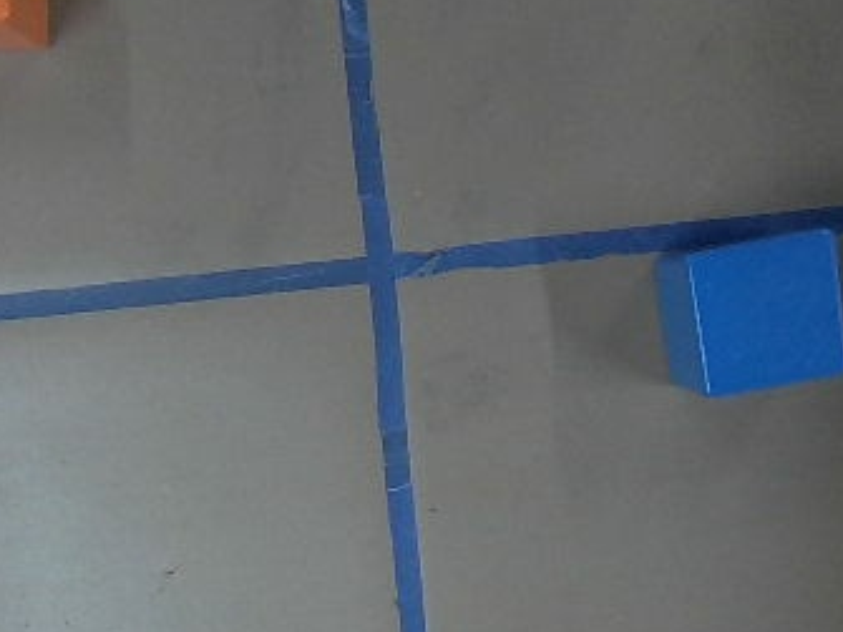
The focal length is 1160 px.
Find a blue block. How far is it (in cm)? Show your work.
Pixel: (753, 313)
Edge pixels: (663, 331), (841, 300)
Size in pixels = sqrt((841 - 663)**2 + (331 - 300)**2) = 181 px
Real size ~ 6.2 cm
Depth = focal length * real size / size in pixels = 1160 * 6.2 / 181 = 39.7 cm
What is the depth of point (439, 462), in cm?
45.0
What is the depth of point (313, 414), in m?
0.448
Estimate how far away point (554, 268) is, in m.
0.437
